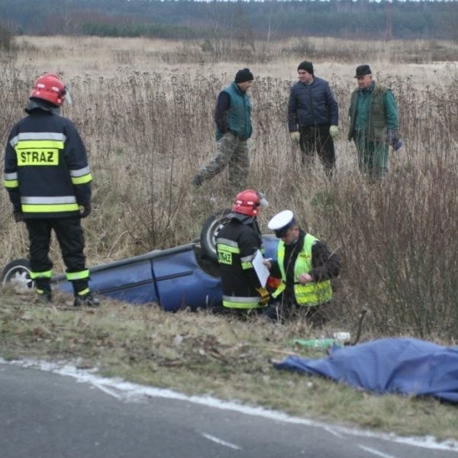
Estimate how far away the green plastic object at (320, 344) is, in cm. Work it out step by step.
Edge pixels: (294, 344), (341, 344)
Real span ≈ 32.8 cm
Span in pixels = 341 - 294 = 47 px
Focal length ≈ 1820 px
Distance = focal length * real span / span in pixels = 1820 * 32.8 / 47 = 1270.1 cm
